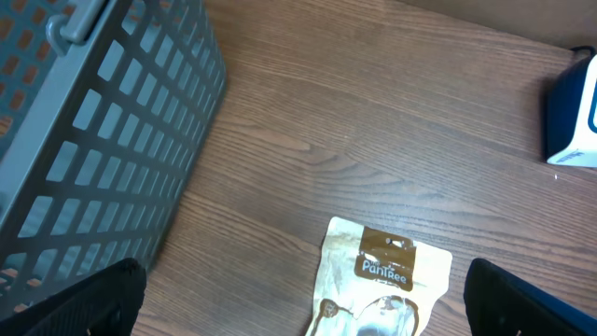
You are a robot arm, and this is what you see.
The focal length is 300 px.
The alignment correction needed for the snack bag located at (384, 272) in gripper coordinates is 0.102 m to the right and 0.199 m down.
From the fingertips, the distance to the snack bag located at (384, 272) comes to 0.301 m.
